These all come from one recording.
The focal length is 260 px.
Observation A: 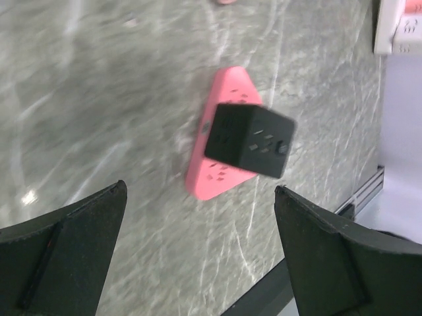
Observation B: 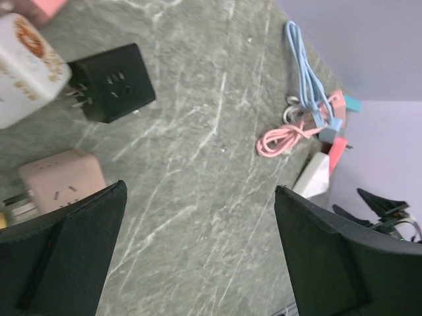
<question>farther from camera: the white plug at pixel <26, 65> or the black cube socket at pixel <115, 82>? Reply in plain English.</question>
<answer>Of the white plug at pixel <26, 65> and the black cube socket at pixel <115, 82>, the one with the larger depth is the black cube socket.</answer>
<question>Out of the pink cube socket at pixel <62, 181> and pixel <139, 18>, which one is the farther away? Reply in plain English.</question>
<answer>Of the pair the pink cube socket at pixel <62, 181> and pixel <139, 18>, the one farther out is pixel <139, 18>.</answer>
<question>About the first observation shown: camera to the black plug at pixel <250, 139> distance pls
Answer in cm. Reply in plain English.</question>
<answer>Relative to the camera, the black plug at pixel <250, 139> sits at a depth of 21.8 cm.</answer>
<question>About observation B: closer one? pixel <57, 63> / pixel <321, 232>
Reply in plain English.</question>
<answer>Measured from the camera, the closer of pixel <57, 63> and pixel <321, 232> is pixel <321, 232>.</answer>
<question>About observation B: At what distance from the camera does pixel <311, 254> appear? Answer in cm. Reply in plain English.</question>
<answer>In camera coordinates, pixel <311, 254> has a depth of 9.4 cm.</answer>
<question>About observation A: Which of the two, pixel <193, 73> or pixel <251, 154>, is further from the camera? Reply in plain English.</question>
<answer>Comparing pixel <193, 73> with pixel <251, 154>, the object at greater depth is pixel <193, 73>.</answer>
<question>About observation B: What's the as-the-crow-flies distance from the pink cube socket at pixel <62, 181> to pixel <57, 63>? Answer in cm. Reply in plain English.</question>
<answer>In the real scene, the pink cube socket at pixel <62, 181> and pixel <57, 63> are separated by 9.8 cm, point to point.</answer>
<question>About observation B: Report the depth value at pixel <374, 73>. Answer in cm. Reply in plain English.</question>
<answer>Pixel <374, 73> is at a depth of 67.0 cm.</answer>
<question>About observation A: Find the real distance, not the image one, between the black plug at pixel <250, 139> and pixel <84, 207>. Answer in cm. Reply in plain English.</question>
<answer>Pixel <84, 207> lies at a distance from the black plug at pixel <250, 139> of about 14.7 cm.</answer>
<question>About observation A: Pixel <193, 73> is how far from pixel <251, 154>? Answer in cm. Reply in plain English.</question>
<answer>The distance of pixel <251, 154> from pixel <193, 73> is about 11.9 cm.</answer>
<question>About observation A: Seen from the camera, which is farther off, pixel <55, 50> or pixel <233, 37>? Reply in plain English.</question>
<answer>Of pixel <55, 50> and pixel <233, 37>, the one with the larger depth is pixel <233, 37>.</answer>
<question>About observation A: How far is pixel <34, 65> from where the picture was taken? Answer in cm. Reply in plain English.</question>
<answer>As far as I can tell, pixel <34, 65> is 19.2 cm from the camera.</answer>
